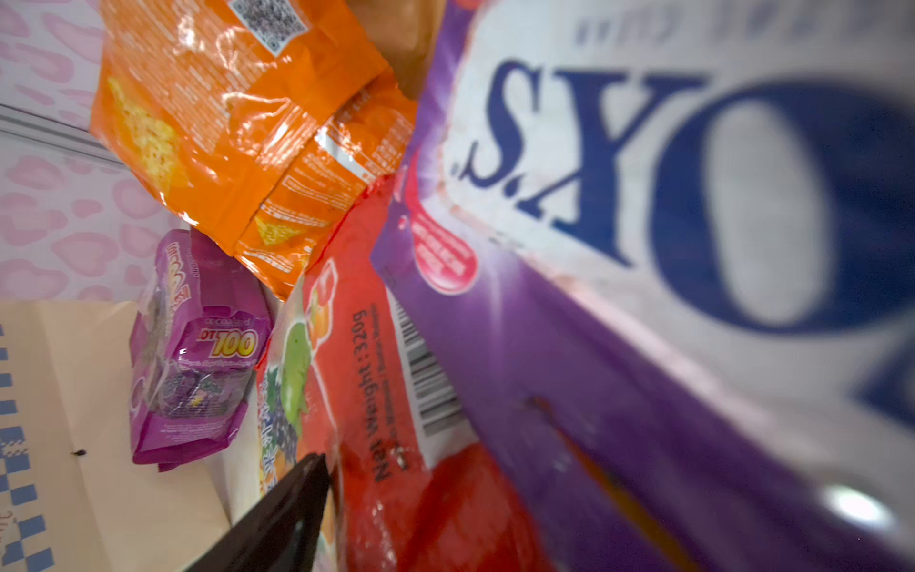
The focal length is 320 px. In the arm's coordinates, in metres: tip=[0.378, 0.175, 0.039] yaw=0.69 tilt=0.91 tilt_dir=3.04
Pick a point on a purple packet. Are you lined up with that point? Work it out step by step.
Purple packet: at (201, 326)
Spot straight below the gripper: (451, 470)
Gap right in the image ~ -0.222 m
Gap up in the image ~ 0.042 m
Image right, in the arm's axes = (cos(yaw), sin(yaw)) = (cos(0.69), sin(0.69)) = (0.771, 0.637)
Image up, in the arm's axes = (-sin(yaw), cos(yaw)) = (-0.637, 0.771)
Move = gap right * image right + gap up * image up = -0.222 * (0.771, 0.637) + 0.042 * (-0.637, 0.771) = (-0.198, -0.109) m
New position = tip + move = (0.378, 0.175) + (-0.198, -0.109) = (0.180, 0.066) m
Distance to move = sqrt((-0.198)**2 + (-0.109)**2) = 0.226 m
Lined up (within 0.02 m)? 0.226 >= 0.02, so no
